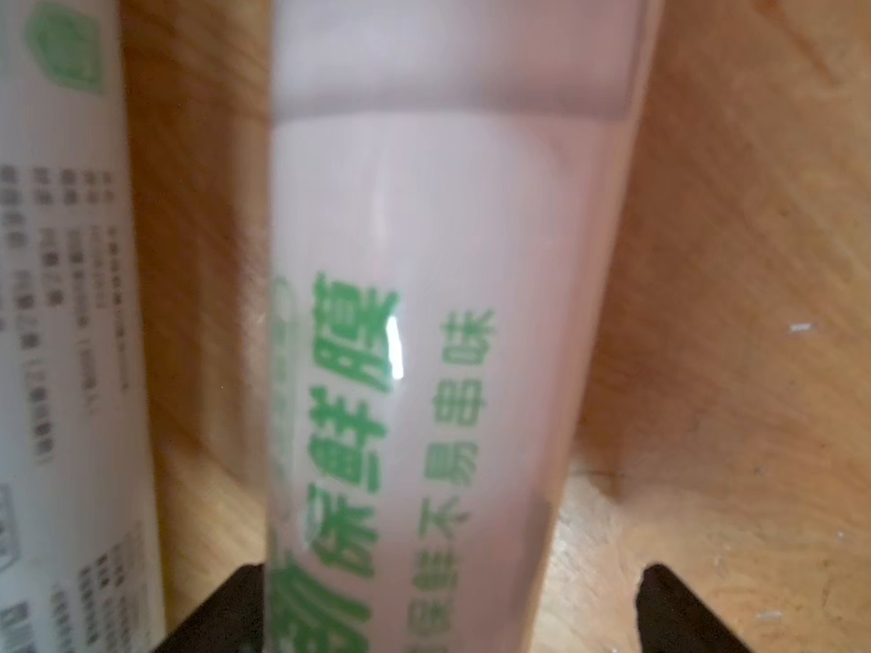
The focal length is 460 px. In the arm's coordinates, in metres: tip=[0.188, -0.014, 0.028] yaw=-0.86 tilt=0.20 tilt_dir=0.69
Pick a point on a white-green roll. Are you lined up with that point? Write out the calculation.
White-green roll: pixel (444, 392)
Where the gripper would land: (444, 526)
Gap right in the image ≈ 0.000 m
Gap up in the image ≈ 0.054 m
Image right, in the arm's axes = (cos(yaw), sin(yaw)) = (cos(-0.86), sin(-0.86)) = (0.652, -0.758)
Image up, in the arm's axes = (-sin(yaw), cos(yaw)) = (0.758, 0.652)
Move = gap right * image right + gap up * image up = 0.000 * (0.652, -0.758) + 0.054 * (0.758, 0.652) = (0.041, 0.035) m
Target = tip + move = (0.188, -0.014) + (0.041, 0.035) = (0.229, 0.021) m
Distance to move = sqrt(0.041^2 + 0.035^2) = 0.054 m
Lined up (within 0.02 m)? 0.054 >= 0.02, so no
